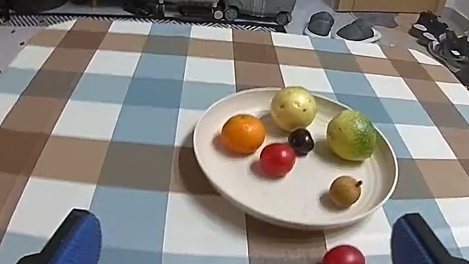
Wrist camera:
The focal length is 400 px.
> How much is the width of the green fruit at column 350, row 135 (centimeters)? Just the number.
5.3
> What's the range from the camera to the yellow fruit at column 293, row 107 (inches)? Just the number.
16.0
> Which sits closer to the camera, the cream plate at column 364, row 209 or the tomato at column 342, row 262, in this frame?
tomato
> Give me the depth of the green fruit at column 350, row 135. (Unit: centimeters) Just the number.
38.3
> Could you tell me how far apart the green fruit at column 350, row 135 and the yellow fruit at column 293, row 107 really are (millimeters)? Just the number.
65
